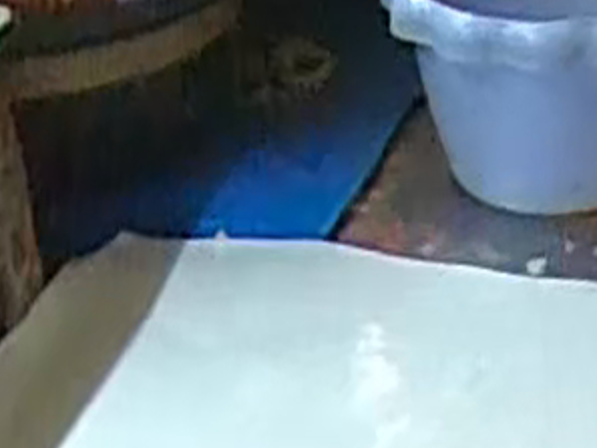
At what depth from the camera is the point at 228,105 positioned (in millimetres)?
924

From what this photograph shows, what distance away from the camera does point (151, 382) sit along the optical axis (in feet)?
2.204

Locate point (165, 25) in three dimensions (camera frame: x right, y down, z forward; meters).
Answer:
(-0.063, -0.096, 0.778)

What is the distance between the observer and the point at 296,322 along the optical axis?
703mm

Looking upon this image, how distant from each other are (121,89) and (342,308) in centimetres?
23.6

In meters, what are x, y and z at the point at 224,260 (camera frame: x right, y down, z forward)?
(-0.034, 0.017, 0.744)

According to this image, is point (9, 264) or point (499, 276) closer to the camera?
point (9, 264)

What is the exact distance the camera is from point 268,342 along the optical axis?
0.692m

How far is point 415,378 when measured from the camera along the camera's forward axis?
26.79 inches

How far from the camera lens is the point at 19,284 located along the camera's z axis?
2.217 feet

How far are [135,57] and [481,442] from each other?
0.966 ft

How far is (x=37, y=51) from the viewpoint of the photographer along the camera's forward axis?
801mm

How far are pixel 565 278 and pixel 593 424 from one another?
9.9cm

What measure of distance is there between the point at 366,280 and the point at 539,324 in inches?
3.30

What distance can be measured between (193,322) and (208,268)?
0.046 meters

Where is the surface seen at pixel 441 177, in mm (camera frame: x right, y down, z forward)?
(77, -25, 843)

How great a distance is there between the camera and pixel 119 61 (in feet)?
2.707

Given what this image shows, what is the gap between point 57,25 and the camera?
763 mm

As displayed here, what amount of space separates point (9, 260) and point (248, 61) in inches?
9.83
